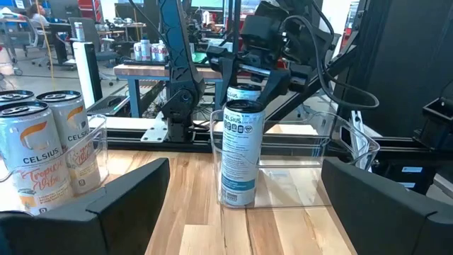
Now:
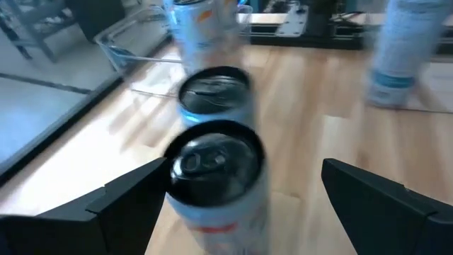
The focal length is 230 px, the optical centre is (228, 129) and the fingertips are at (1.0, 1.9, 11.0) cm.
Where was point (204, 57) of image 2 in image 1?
[35, 173]
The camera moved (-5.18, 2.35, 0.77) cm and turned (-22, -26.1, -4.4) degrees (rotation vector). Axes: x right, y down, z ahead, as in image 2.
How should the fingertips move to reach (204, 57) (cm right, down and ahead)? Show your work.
In image 1: (35, 173)
Lens distortion: small
With the camera's turn undone = (35, 173) rotated by (22, 26.1, 4.4) degrees = (171, 74)
Disparity in x = 171 − 204 = -33 px
Pixels from centre = 171 − 228 = -57 px
Depth = (focal length × move right − pixels from centre × move ahead) ÷ disparity = (230 × (-5.18) − (-57) × 0.77) ÷ (-33) = (-1191.4 − (-43.89)) ÷ (-33) = -1147.51 ÷ (-33) = 34.8 cm
Right of the camera = (x − centre x) × depth ÷ focal length = (204 − 228) × 34.8 ÷ 230 = -3.6 cm
Down from the camera = (y − centre y) × depth ÷ focal length = (57 − 129) × 34.8 ÷ 230 = -10.9 cm
From the fingertips = (right, down, depth) − fingertips = (-3.6, -10.9, 34.8) − (1.0, 1.9, 11.0) = (-4.6, -12.8, 23.8) cm
Between the fingers? no
